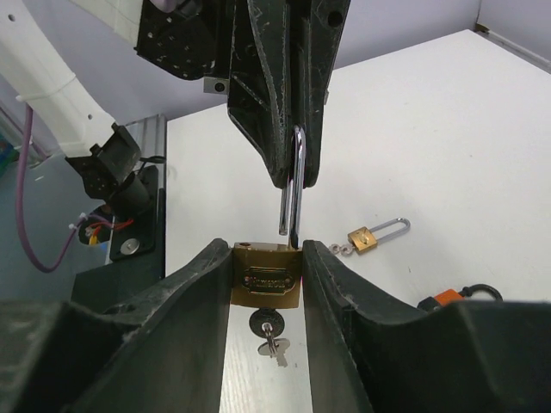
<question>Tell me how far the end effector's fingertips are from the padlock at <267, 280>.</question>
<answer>~1.6 cm</answer>
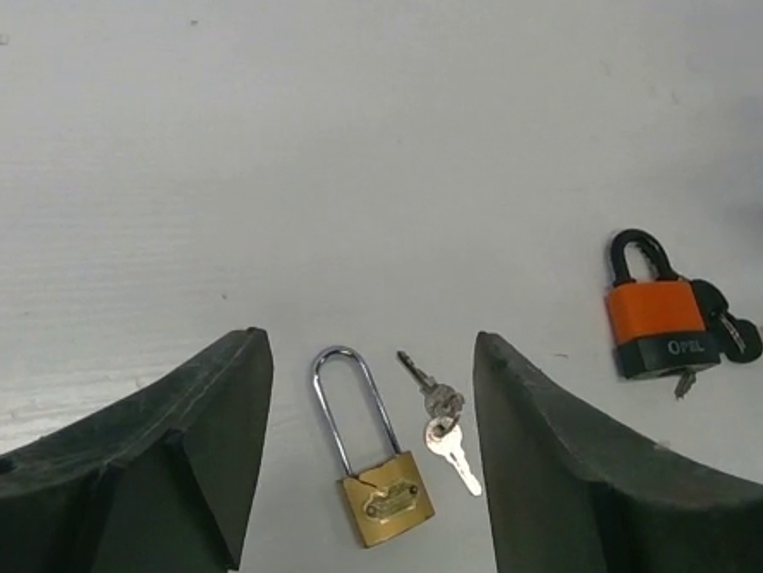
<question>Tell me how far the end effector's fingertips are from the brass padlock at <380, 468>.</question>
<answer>~11.7 cm</answer>
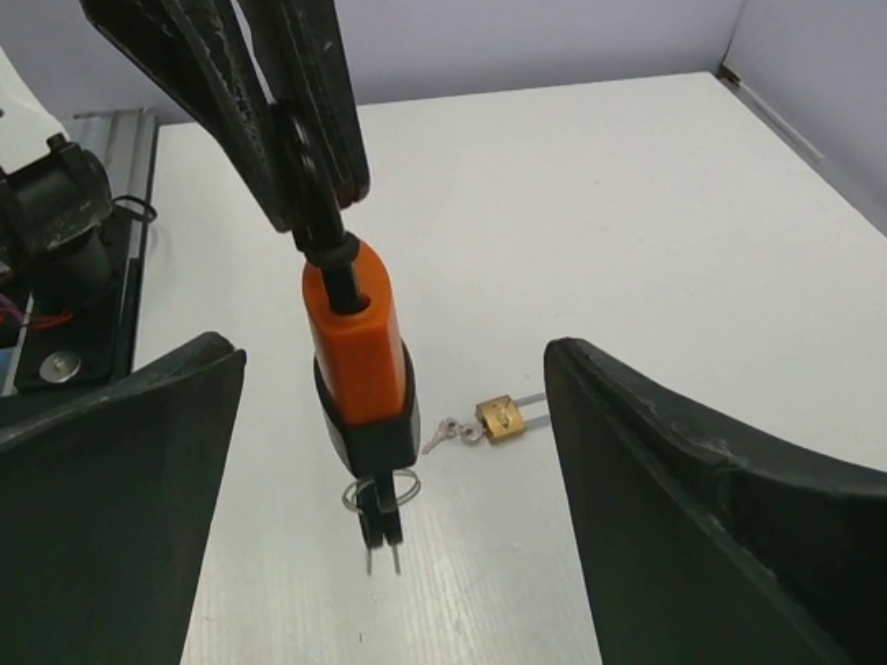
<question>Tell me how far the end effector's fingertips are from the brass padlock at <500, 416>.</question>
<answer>~33.2 cm</answer>
